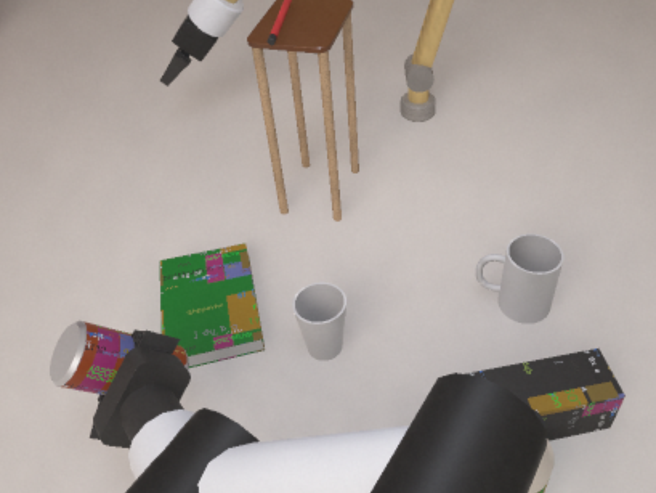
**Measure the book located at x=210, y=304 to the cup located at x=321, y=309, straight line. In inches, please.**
Approximately 6.2 in.

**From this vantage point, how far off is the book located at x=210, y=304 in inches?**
Approximately 34.0 in.

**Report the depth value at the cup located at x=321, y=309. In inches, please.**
That's 32.1 in.

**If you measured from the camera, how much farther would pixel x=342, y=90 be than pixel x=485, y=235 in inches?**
It's 13.0 in deeper.

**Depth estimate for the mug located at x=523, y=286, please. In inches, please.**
Approximately 30.6 in.

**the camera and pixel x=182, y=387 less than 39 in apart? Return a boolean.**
true

